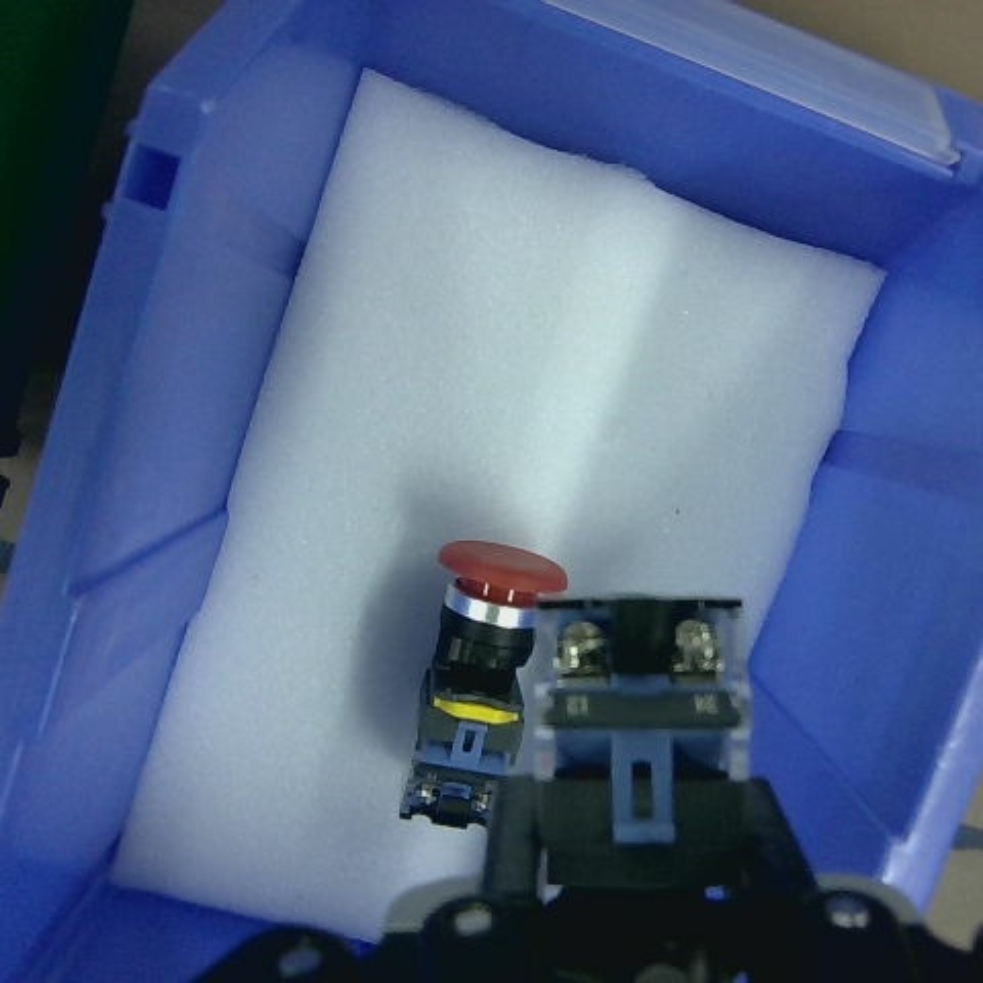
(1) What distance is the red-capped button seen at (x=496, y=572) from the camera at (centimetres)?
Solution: 27.3 centimetres
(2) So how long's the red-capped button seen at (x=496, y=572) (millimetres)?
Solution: 37 millimetres
